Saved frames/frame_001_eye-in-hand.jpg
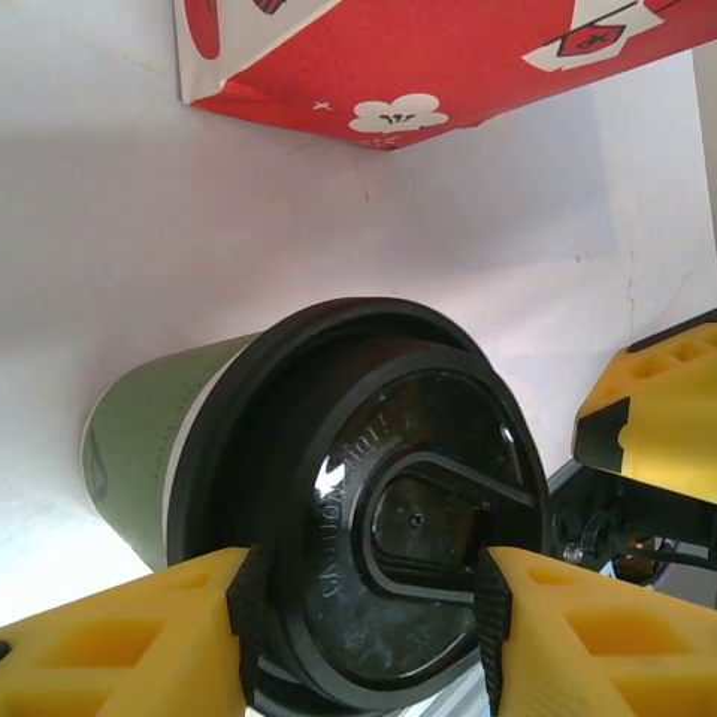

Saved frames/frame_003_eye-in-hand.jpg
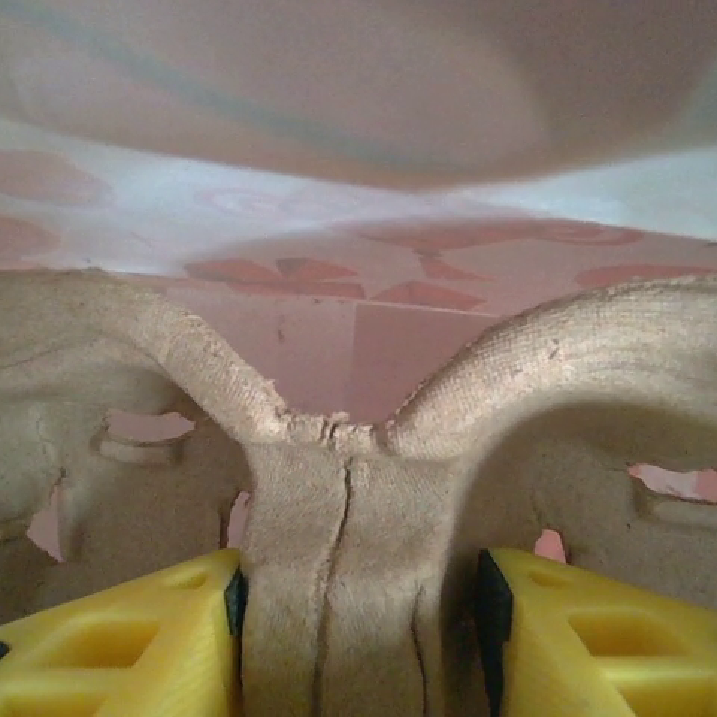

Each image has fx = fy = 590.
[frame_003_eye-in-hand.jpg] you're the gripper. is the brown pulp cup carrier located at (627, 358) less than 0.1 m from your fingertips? Yes
